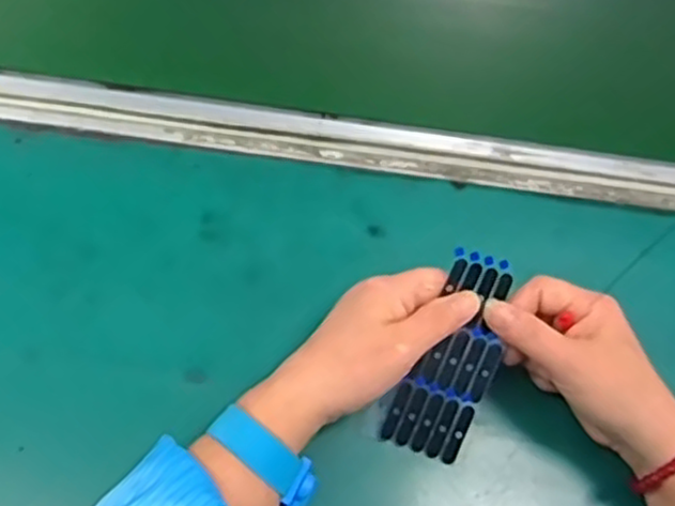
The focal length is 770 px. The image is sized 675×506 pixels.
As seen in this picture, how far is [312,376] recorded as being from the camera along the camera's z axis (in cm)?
40.0

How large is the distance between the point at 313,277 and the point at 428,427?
0.386 feet

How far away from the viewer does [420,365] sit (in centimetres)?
44.4

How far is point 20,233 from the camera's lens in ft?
1.583

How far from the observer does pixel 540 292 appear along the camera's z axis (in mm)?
442

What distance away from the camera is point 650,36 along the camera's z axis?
2.373 ft

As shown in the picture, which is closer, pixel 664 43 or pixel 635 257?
pixel 635 257

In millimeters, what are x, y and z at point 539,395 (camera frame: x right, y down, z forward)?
(122, 86, 468)

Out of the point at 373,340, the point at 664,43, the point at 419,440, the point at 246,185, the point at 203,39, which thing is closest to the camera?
the point at 373,340

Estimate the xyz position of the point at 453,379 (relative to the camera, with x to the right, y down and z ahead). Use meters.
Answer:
(0.067, 0.073, 0.446)

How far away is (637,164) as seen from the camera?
21.96 inches

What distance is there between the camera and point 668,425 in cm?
41.4

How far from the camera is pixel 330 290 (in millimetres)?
493

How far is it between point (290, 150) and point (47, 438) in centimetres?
24.2

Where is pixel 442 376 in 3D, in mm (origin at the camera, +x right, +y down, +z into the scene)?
(60, 71, 445)

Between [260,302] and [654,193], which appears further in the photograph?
[654,193]

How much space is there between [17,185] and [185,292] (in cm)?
13.4

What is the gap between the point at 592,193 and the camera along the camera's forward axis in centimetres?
54.5

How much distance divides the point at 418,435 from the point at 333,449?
51mm

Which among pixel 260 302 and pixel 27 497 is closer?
pixel 27 497

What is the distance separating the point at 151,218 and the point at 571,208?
28.6 centimetres

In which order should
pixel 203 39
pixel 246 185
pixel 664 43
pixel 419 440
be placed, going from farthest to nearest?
pixel 664 43 → pixel 203 39 → pixel 246 185 → pixel 419 440
